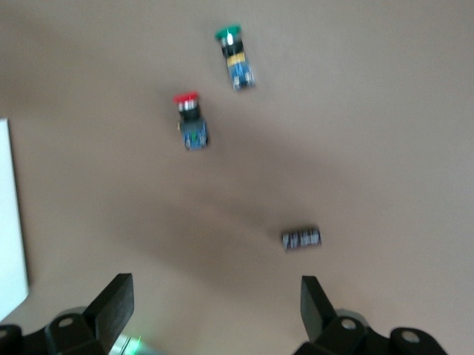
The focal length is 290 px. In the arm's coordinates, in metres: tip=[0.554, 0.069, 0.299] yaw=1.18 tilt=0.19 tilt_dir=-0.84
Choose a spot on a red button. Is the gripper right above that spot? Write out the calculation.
Red button: at (192, 118)
Going straight down, the gripper lands at: (245, 161)
Error right in the picture ≈ -0.075 m
Error up in the picture ≈ 0.070 m
Picture right, in the arm's axes = (cos(yaw), sin(yaw)) = (cos(1.18), sin(1.18)) = (0.381, 0.925)
Picture up, in the arm's axes = (-sin(yaw), cos(yaw)) = (-0.925, 0.381)
Move = error right · picture right + error up · picture up = -0.075 · (0.381, 0.925) + 0.070 · (-0.925, 0.381) = (-0.093, -0.043) m
New position = tip + move = (0.554, 0.069) + (-0.093, -0.043) = (0.461, 0.026) m
Length of the move = √((-0.093)² + (-0.043)²) = 0.102 m
Lined up (within 0.02 m)? 0.102 ≥ 0.02, so no
